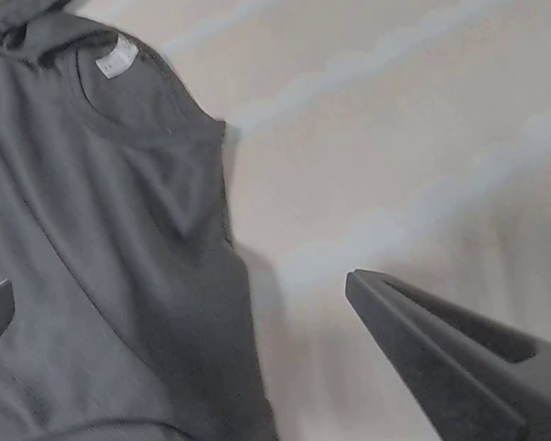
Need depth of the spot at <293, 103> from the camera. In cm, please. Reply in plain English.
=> It's about 17.7 cm away.
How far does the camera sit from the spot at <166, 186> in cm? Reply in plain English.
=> Estimated at 17.3 cm.
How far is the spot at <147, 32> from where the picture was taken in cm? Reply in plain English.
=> Around 21.3 cm.
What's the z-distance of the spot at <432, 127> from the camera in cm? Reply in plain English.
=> Depth: 16.0 cm.
